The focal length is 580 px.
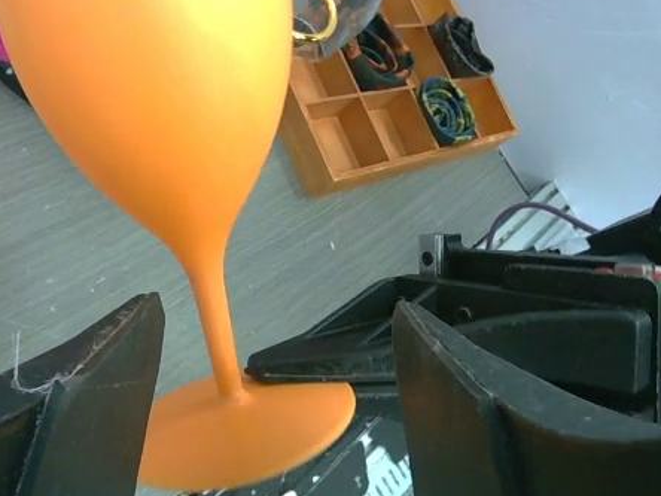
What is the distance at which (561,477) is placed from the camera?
6.2 centimetres

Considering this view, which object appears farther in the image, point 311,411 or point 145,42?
point 311,411

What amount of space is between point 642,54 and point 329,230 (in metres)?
0.45

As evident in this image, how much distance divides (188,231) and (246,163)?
2.5 cm

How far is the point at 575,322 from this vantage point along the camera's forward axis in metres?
0.18

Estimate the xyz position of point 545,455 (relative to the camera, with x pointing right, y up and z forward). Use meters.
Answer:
(0.024, -0.023, 0.066)

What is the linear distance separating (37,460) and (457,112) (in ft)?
2.37

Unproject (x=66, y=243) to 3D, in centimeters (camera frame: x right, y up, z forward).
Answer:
(-21.5, 0.4, 45.7)

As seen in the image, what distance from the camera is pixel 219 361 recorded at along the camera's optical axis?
0.570 feet

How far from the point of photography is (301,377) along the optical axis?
0.623 ft

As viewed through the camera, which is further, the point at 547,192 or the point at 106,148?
the point at 547,192

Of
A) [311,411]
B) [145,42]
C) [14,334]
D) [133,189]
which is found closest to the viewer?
[145,42]

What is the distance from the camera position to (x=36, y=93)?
0.438 ft

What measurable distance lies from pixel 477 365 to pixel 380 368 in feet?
0.30

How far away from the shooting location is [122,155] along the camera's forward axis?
0.453ft

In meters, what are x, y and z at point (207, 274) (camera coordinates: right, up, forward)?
(-0.035, -0.008, 0.165)

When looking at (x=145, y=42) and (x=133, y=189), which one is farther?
(x=133, y=189)

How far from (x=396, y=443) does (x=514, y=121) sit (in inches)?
18.07

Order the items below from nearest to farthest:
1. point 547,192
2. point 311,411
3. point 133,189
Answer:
point 133,189 < point 311,411 < point 547,192

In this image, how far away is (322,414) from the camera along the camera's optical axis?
17.1 cm

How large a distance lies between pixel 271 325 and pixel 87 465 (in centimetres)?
45.4

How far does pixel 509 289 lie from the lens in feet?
0.68

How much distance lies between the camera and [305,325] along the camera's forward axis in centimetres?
56.4
